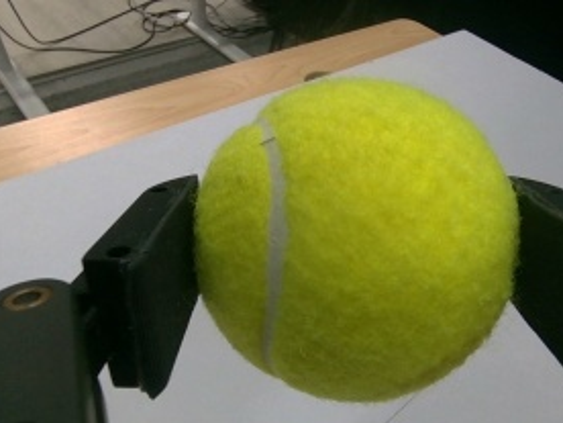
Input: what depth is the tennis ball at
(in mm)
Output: 77
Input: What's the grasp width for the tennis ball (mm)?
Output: 67
